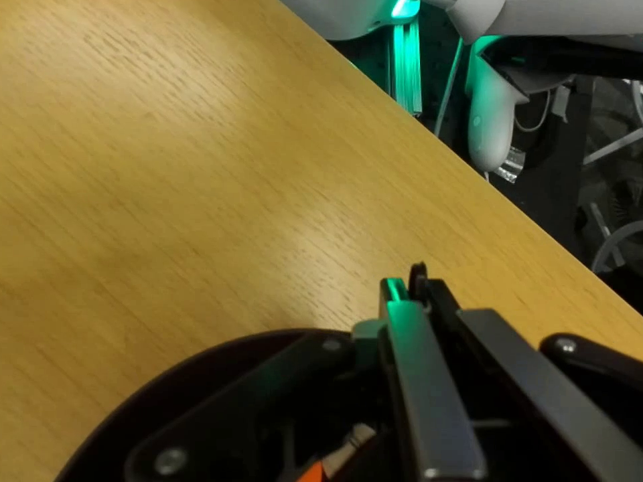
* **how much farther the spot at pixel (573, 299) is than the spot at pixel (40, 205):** 6.1 cm
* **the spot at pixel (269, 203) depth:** 24.8 cm
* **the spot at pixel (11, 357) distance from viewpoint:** 20.3 cm
